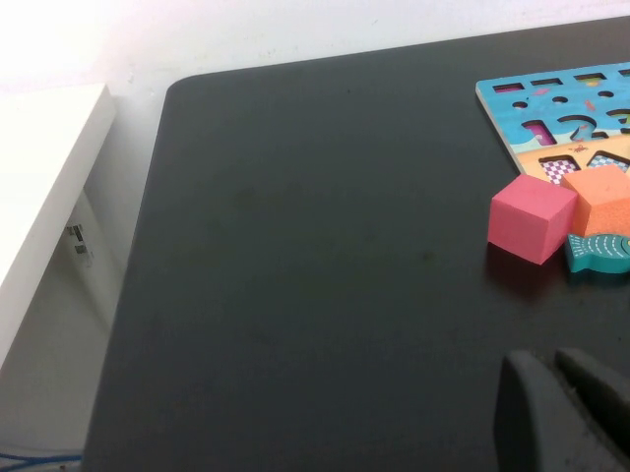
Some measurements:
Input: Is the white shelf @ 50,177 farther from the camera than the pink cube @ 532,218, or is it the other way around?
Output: Farther: the white shelf
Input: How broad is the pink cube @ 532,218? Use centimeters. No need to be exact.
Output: It measures about 5 cm.
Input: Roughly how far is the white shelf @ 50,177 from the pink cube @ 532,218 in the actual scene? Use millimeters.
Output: approx 376 mm
